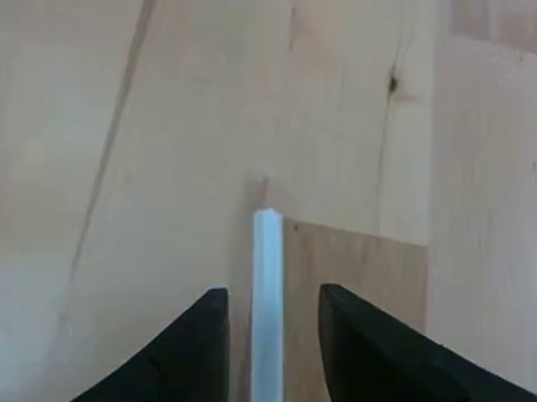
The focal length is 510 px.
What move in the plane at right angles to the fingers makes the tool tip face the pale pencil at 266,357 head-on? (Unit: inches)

0.0 inches left, 0.6 inches down

